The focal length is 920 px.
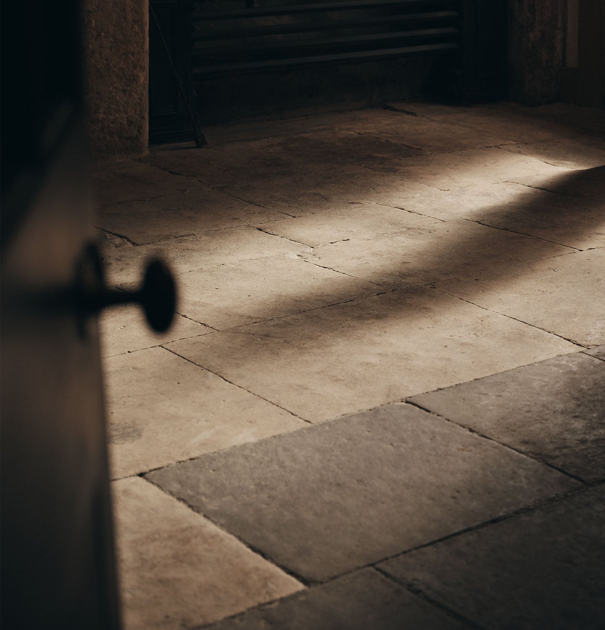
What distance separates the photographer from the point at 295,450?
3.12 meters

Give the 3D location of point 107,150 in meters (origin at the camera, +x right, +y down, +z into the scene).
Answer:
(-1.53, -1.30, 7.23)

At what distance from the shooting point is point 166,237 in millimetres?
5598

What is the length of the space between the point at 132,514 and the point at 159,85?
5.62 metres

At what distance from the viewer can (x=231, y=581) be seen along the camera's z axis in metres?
2.43

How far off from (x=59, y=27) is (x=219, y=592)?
174 cm

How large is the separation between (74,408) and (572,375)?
116 inches

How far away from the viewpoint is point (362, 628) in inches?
87.9

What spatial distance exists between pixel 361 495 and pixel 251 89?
6.37 metres

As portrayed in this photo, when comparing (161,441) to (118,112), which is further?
(118,112)

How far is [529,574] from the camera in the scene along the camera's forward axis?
8.05 ft

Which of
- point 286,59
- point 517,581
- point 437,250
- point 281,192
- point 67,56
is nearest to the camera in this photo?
point 67,56

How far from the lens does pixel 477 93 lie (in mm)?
9398

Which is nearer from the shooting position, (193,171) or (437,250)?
(437,250)

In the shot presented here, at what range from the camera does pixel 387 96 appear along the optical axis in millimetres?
9391

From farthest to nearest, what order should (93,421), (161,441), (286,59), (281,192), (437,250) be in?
1. (286,59)
2. (281,192)
3. (437,250)
4. (161,441)
5. (93,421)

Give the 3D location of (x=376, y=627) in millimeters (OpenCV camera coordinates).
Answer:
(181, 762, 2236)

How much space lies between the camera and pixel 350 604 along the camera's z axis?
2.32m

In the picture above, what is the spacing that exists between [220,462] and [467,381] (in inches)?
45.2

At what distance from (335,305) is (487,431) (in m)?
1.43

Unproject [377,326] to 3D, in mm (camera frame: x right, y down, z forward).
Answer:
(346, 52, 4250)

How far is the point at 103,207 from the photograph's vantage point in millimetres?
6180

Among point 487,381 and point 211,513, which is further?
point 487,381
